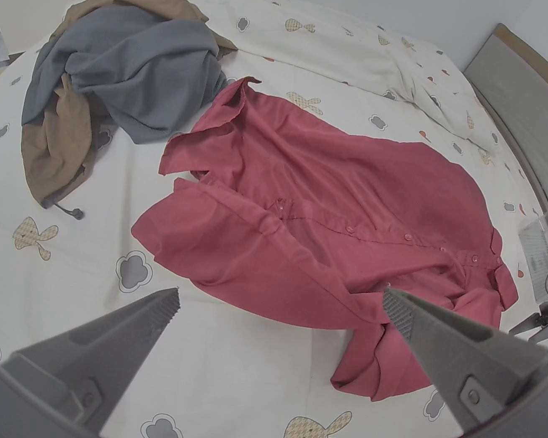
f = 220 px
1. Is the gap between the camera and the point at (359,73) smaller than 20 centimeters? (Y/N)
N
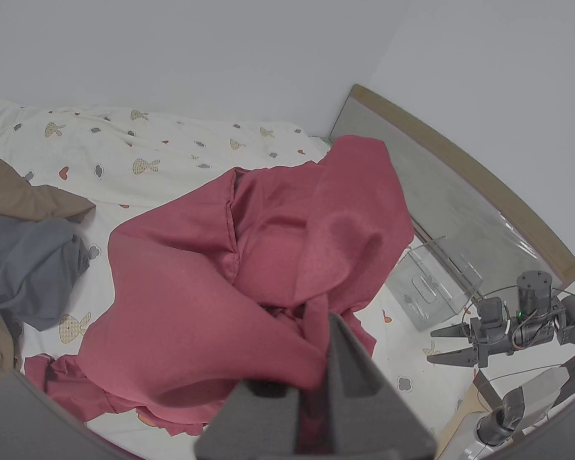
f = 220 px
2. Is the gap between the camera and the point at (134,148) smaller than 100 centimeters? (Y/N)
Y
